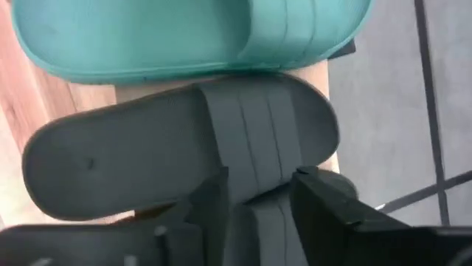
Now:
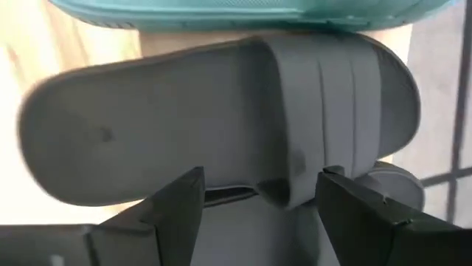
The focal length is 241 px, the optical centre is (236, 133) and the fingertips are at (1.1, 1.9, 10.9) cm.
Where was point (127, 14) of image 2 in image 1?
[104, 75]
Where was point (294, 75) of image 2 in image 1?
[221, 111]
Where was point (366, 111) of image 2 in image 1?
[283, 132]
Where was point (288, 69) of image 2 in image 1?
[216, 107]
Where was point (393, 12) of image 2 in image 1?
[292, 58]
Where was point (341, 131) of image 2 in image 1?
[265, 149]
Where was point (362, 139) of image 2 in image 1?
[284, 153]
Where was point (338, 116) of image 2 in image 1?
[260, 138]
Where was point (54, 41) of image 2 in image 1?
[45, 98]
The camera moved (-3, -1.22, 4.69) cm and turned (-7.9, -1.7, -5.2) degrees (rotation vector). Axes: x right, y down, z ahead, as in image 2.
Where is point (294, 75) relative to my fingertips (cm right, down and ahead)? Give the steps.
In image 1: (221, 111)
Lens distortion: small
With the camera's turn undone = (221, 111) rotated by (7.9, 1.7, 5.2) degrees = (232, 76)
Parallax in x = 232 - 294 = -62 px
Pixels from centre = 232 - 236 = -4 px
Depth = (focal length × move right - pixels from centre × move ahead) / parallax = (241 × (-3) - (-4) × 4.69) / (-62) = (-723 - (-18.76)) / (-62) = -704.24 / (-62) = 11.4 cm
Right of the camera = (x - centre x) × depth / focal length = (294 - 236) × 11.4 / 241 = 2.7 cm
Down from the camera = (y - centre y) × depth / focal length = (75 - 133) × 11.4 / 241 = -2.7 cm
Offset = (right, down, depth) - fingertips = (2.7, -2.7, 11.4) - (1.1, 1.9, 10.9) = (1.6, -4.6, 0.5) cm
Between the fingers? no
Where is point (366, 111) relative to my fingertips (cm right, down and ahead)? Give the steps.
In image 1: (283, 132)
Lens distortion: small
With the camera's turn undone = (283, 132) rotated by (7.9, 1.7, 5.2) degrees = (292, 103)
Parallax in x = 292 - 366 = -74 px
Pixels from centre = 292 - 236 = 56 px
Depth = (focal length × move right - pixels from centre × move ahead) / parallax = (241 × (-3) - 56 × 4.69) / (-74) = (-723 - 262.64) / (-74) = -985.64 / (-74) = 13.3 cm
Right of the camera = (x - centre x) × depth / focal length = (366 - 236) × 13.3 / 241 = 7.2 cm
Down from the camera = (y - centre y) × depth / focal length = (111 - 133) × 13.3 / 241 = -1.2 cm
Offset = (right, down, depth) - fingertips = (7.2, -1.2, 13.3) - (1.1, 1.9, 10.9) = (6.1, -3.1, 2.4) cm
Between the fingers? no
